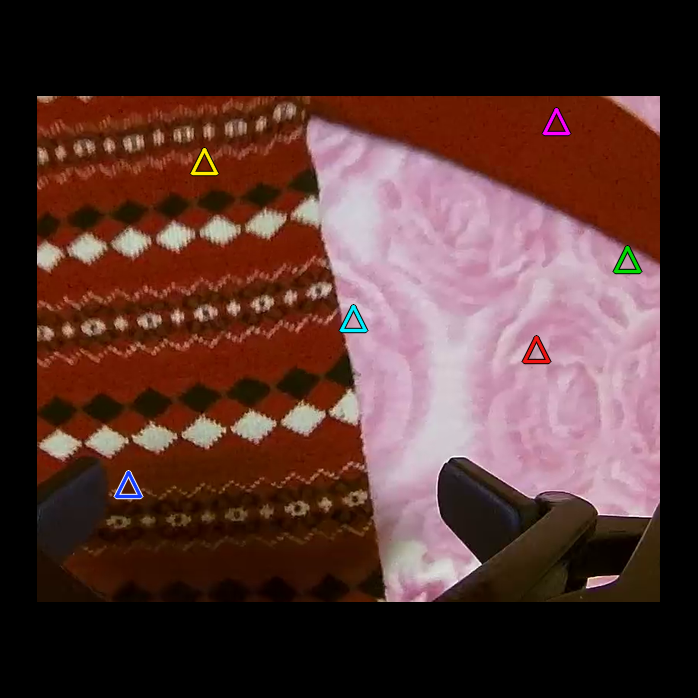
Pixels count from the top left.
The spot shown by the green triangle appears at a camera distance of 36.7 cm.
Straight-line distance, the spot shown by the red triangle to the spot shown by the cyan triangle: 11.8 cm.
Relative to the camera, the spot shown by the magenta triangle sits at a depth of 35.9 cm.
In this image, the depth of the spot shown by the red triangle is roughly 33.7 cm.
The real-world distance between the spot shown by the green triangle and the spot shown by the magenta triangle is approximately 10.7 cm.
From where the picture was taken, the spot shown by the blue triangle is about 25.2 cm away.
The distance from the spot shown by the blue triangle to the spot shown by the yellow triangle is 17.3 cm.
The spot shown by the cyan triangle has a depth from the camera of 30.9 cm.
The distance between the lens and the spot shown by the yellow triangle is 28.8 cm.
